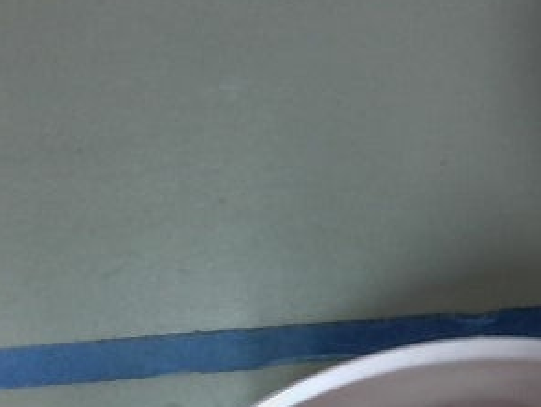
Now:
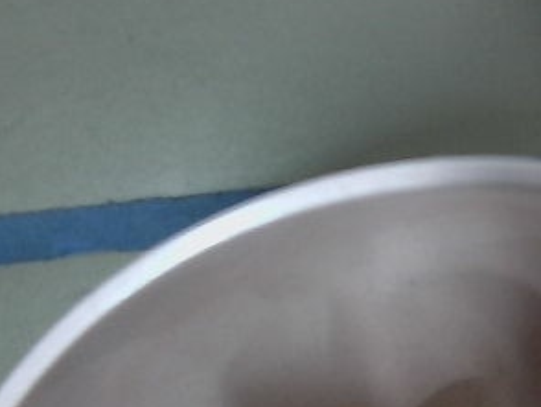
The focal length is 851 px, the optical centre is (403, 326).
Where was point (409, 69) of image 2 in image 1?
[448, 230]
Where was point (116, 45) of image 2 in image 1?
[209, 206]
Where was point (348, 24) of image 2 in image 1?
[399, 194]
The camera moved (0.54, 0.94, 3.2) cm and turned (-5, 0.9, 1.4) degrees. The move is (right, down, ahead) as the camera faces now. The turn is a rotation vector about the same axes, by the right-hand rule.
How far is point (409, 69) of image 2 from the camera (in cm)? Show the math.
Match in image 1: (448, 230)
Lens distortion: small
With the camera's turn undone = (448, 230) rotated by (5, -0.9, -1.4) degrees = (432, 153)
Parallax in y = 153 - 69 = 84 px
Pixels from centre = 153 - 326 = -173 px
Depth = (focal length * move down - pixels from centre * move ahead) / parallax = (851 * 0.94 - (-173) * 3.2) / 84 = (799.94 - (-553.6)) / 84 = 1353.54 / 84 = 16.1 cm
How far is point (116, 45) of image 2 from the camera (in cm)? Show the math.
Match in image 1: (209, 206)
Lens distortion: small
With the camera's turn undone = (209, 206) rotated by (5, -0.9, -1.4) degrees = (188, 134)
Parallax in y = 134 - 45 = 89 px
Pixels from centre = 134 - 326 = -192 px
Depth = (focal length * move down - pixels from centre * move ahead) / parallax = (851 * 0.94 - (-192) * 3.2) / 89 = (799.94 - (-614.4)) / 89 = 1414.34 / 89 = 15.9 cm
